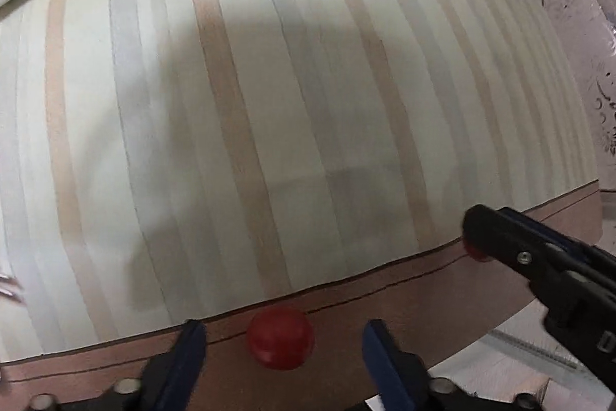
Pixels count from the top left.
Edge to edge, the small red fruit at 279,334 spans 3 cm.
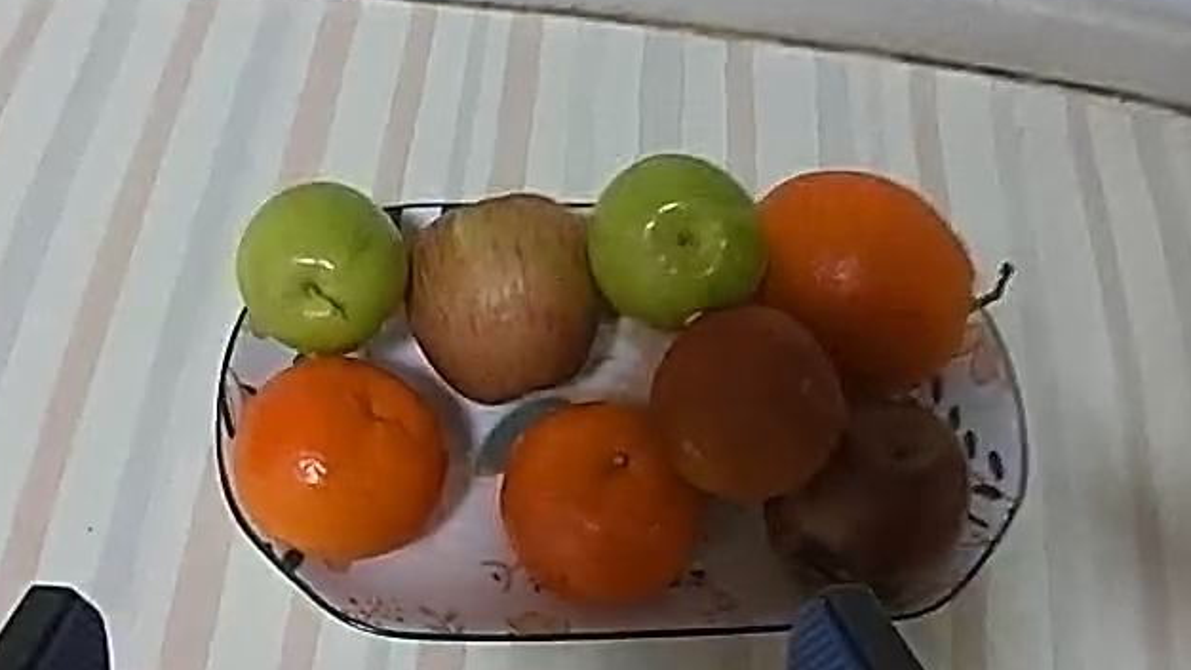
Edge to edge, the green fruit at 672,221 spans 5 cm.
